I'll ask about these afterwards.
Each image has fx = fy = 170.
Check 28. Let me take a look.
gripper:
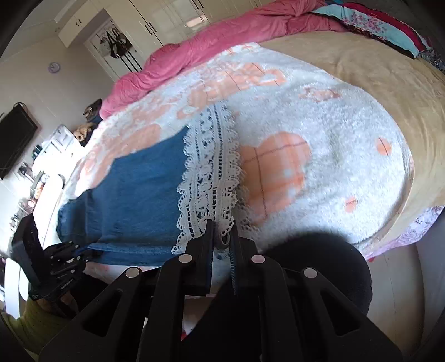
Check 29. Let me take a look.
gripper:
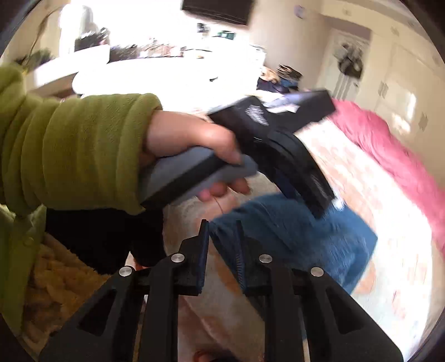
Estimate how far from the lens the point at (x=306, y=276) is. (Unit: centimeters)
6.3 cm
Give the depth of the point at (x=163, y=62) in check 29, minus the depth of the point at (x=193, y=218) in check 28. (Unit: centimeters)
87.3 cm
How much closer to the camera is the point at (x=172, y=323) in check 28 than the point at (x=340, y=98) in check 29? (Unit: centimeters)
233.9 cm
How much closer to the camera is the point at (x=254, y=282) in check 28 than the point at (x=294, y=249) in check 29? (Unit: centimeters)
10.4 cm
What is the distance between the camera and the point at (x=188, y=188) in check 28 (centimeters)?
17.6 cm
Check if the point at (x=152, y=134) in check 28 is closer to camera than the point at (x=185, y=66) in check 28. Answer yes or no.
yes
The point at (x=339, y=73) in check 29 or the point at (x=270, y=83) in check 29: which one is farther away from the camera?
the point at (x=339, y=73) in check 29
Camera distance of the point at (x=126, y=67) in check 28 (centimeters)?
243.9 cm
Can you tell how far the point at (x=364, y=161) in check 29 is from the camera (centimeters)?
48.2 cm
